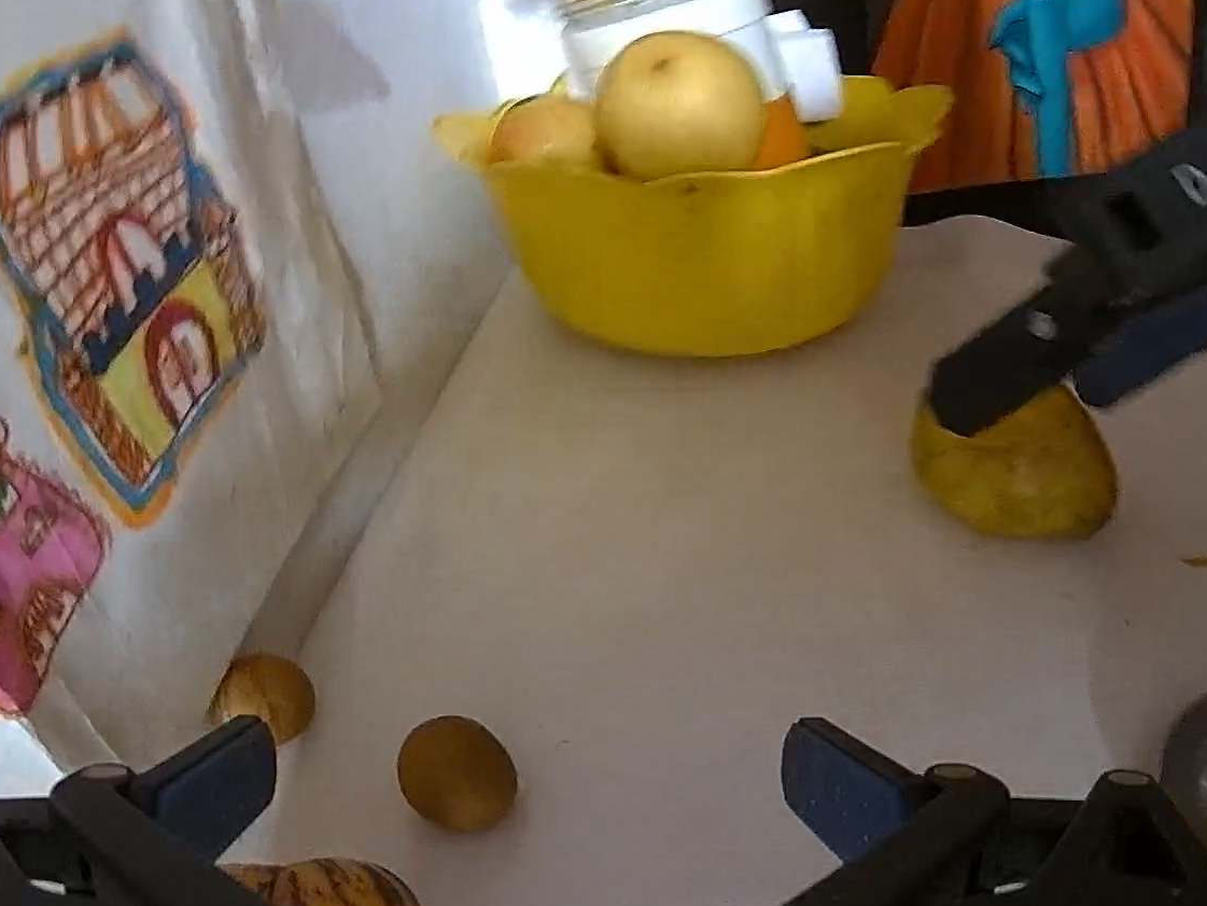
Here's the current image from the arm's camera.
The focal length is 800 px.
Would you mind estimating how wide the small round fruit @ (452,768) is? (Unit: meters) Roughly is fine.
Just about 0.03 meters.
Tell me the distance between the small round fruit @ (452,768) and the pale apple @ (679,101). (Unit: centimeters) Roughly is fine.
That's roughly 19 centimeters.
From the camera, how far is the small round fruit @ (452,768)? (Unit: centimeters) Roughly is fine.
Maybe 18 centimeters.
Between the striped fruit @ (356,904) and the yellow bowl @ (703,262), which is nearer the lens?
Closer: the striped fruit
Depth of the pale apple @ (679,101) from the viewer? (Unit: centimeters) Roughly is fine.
The pale apple @ (679,101) sits about 20 centimeters away.
